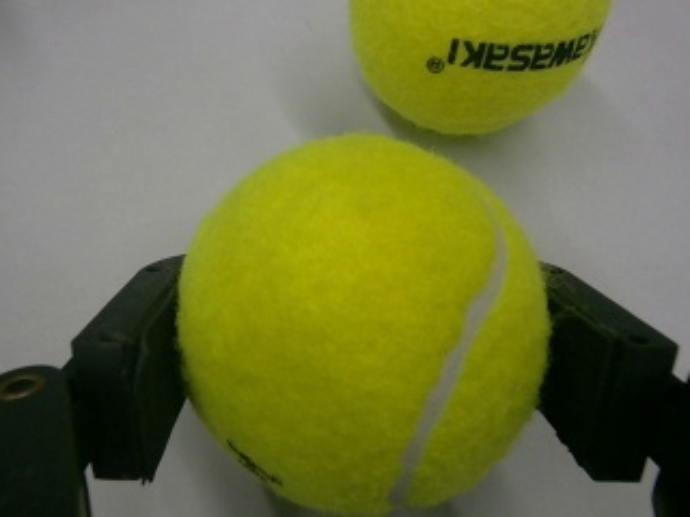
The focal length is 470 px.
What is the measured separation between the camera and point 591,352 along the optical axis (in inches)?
2.89

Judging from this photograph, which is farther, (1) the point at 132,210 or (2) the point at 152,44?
(2) the point at 152,44

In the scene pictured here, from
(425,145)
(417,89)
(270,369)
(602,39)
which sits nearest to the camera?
(270,369)

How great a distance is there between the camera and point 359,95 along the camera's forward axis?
6.27 inches

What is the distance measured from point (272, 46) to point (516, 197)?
0.099 m

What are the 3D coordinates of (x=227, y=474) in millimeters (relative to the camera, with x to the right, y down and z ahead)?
(-28, 52, 110)

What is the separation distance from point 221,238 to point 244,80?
117mm

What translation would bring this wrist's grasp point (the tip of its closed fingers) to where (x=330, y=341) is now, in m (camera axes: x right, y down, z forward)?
(-0.002, 0.000, -0.062)

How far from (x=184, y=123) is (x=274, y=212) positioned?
11.1 centimetres

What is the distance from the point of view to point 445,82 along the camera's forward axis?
4.56 inches

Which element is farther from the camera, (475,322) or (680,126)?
(680,126)

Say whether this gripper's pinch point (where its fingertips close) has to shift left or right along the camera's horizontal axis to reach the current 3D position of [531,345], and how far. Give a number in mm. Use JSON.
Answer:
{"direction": "right", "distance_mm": 23}

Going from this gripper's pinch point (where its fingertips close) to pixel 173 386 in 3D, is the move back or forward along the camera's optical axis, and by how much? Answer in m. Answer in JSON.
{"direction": "back", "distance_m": 0.038}

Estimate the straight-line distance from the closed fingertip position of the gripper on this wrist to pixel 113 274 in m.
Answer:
0.068

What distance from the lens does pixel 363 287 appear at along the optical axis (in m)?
0.051

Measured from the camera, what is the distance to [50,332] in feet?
0.397

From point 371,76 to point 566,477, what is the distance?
0.114 m

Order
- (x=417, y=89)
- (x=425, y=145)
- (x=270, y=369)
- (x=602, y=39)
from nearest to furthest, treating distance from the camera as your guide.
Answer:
(x=270, y=369) < (x=417, y=89) < (x=425, y=145) < (x=602, y=39)

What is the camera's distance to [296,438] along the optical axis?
0.174ft

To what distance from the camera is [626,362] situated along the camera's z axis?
0.225 ft

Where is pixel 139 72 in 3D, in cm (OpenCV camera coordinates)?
(-7.3, -6.6, 15.9)

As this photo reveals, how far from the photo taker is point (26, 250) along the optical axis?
0.130 metres

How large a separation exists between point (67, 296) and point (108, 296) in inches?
0.46

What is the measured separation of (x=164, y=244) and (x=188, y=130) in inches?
1.64

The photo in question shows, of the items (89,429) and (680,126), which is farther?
(680,126)

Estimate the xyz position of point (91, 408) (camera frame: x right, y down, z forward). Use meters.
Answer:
(-0.035, 0.021, 0.062)

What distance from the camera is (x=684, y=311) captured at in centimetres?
13.4
